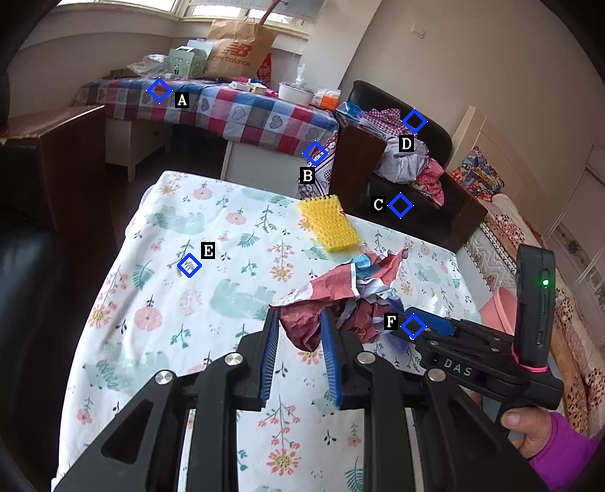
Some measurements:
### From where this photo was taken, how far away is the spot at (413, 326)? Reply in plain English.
The spot at (413, 326) appears at a camera distance of 17 cm.

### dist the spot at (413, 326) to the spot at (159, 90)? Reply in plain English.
The distance separating the spot at (413, 326) and the spot at (159, 90) is roughly 110 cm.

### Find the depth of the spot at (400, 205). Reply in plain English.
The camera sees the spot at (400, 205) at a depth of 97 cm.

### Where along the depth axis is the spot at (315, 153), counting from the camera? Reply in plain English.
The spot at (315, 153) appears at a camera distance of 87 cm.

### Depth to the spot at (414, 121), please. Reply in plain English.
Looking through the camera, the spot at (414, 121) is about 116 cm away.

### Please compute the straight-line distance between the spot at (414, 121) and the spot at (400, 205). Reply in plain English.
Measured point to point, the spot at (414, 121) and the spot at (400, 205) are 70 cm apart.

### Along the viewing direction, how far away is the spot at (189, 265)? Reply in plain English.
The z-distance from the camera to the spot at (189, 265) is 20 cm.

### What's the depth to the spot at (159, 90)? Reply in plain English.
From where the picture was taken, the spot at (159, 90) is about 64 cm away.

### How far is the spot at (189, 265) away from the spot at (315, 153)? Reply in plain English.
The spot at (189, 265) and the spot at (315, 153) are 81 cm apart.

